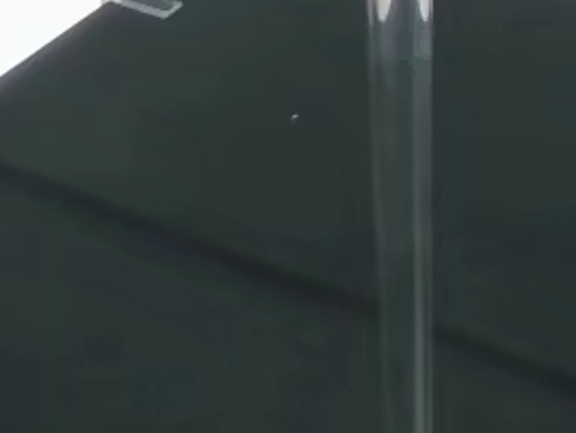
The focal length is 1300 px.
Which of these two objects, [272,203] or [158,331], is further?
[272,203]

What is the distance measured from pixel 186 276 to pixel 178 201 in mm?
60

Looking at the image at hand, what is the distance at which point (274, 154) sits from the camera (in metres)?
0.689

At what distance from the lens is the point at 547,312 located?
592mm

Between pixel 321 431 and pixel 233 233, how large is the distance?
139 millimetres

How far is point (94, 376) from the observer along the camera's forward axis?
1.793 feet

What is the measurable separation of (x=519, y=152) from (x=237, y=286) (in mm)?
184

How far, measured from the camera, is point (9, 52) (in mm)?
2076

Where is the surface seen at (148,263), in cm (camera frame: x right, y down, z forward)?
(-6.6, 2.2, 61.1)

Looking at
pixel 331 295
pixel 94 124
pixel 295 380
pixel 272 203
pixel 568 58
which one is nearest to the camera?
pixel 295 380

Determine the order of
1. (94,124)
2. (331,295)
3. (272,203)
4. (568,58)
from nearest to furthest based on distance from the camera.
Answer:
(331,295), (272,203), (94,124), (568,58)

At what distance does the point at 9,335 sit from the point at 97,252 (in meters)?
0.069

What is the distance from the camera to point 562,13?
82.2 centimetres

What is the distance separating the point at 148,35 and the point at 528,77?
0.223 metres

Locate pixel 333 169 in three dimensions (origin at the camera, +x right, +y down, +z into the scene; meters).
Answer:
(0.023, -0.024, 0.679)

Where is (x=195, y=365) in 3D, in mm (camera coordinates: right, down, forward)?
(-40, 64, 555)

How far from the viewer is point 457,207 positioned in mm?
655

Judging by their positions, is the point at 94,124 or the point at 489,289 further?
the point at 94,124

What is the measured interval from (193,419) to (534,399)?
0.142m

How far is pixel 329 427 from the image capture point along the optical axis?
0.528 meters

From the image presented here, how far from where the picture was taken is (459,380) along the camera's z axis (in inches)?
21.80

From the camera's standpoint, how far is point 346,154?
2.267 feet

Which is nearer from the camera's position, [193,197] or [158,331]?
[158,331]
